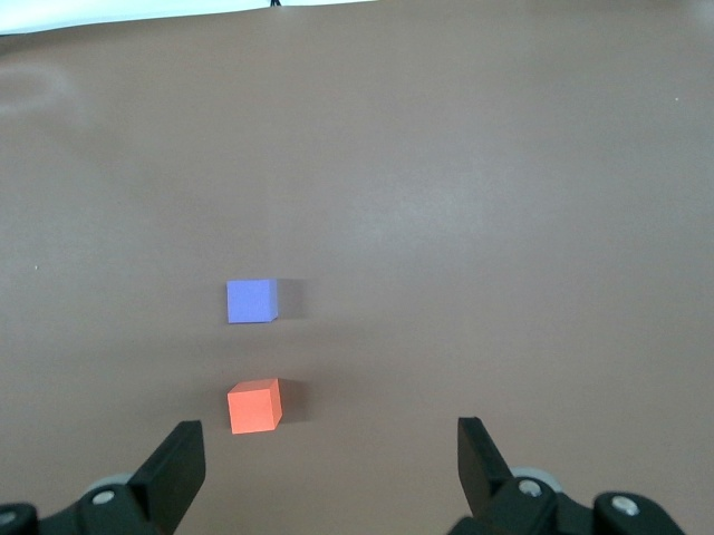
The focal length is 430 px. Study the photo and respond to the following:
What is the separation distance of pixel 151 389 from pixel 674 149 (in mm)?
894

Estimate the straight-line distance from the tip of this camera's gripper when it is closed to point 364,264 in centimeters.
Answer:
50.8

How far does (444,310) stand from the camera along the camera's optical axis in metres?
0.67

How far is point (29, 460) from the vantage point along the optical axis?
685 millimetres

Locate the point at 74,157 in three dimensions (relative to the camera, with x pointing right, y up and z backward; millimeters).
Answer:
(-446, 175, -668)

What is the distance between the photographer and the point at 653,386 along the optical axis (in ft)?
2.19

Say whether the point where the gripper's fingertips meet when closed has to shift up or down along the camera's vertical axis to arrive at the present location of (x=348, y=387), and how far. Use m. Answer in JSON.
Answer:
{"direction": "down", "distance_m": 0.125}

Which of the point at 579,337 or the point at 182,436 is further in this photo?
the point at 579,337

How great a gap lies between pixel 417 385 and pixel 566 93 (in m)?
0.50

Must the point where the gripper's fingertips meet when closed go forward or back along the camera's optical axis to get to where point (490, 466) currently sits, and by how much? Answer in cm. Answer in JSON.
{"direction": "back", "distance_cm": 4.8}

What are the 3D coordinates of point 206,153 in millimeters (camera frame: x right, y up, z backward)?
(-236, 180, -665)

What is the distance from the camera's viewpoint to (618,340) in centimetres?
66.6

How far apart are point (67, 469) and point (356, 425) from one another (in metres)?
0.47

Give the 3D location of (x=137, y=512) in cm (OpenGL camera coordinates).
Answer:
(-5.1, -5.6, -9.9)

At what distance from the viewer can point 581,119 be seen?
0.66 meters

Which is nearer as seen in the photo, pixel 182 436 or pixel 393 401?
pixel 182 436

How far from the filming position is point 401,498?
67.9cm

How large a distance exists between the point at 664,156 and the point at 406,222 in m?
0.41

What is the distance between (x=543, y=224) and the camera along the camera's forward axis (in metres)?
0.66

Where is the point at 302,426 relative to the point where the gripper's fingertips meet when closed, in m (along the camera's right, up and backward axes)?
(-0.079, -0.188, -0.514)

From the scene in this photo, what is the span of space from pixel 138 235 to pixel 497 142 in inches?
22.56

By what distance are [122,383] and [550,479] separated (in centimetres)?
69.4

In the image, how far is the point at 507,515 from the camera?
95 mm

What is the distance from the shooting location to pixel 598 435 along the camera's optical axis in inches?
26.43
